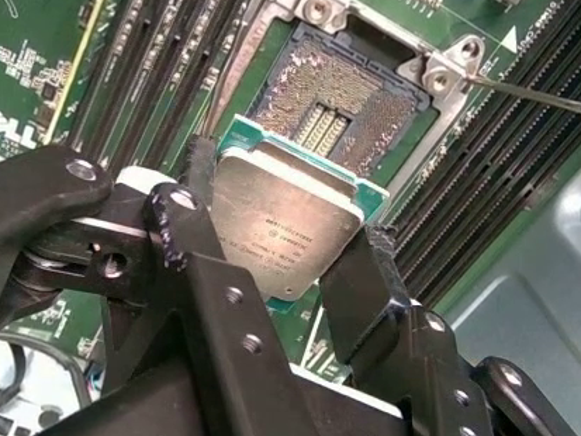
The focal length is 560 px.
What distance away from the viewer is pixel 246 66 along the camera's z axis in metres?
0.183

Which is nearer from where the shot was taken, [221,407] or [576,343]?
[221,407]

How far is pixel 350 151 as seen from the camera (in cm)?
20.0

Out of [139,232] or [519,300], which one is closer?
[139,232]

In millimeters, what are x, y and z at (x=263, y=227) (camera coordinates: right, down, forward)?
(-7, 3, 149)

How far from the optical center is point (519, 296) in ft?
0.699

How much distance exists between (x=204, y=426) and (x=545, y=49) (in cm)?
17.1

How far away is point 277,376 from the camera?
0.244 feet

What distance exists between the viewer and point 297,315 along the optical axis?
0.237m

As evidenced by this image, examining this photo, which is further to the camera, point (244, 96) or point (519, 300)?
point (519, 300)

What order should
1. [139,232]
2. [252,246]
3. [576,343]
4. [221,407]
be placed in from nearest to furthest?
1. [221,407]
2. [139,232]
3. [252,246]
4. [576,343]

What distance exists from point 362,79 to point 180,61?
59mm

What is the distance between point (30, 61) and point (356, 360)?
140 millimetres

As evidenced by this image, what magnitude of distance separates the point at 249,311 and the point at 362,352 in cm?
5.2

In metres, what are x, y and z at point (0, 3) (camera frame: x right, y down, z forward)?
(-0.091, -0.067, 0.169)

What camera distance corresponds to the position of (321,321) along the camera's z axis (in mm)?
240

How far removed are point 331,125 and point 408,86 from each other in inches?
1.11

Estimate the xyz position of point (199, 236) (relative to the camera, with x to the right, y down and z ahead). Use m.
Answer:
(-0.017, 0.003, 0.101)

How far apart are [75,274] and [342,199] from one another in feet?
0.239

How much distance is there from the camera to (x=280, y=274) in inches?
6.26

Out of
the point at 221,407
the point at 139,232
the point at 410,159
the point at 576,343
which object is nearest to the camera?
the point at 221,407

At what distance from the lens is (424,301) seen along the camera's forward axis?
0.764ft

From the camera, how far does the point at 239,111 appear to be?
0.190 meters
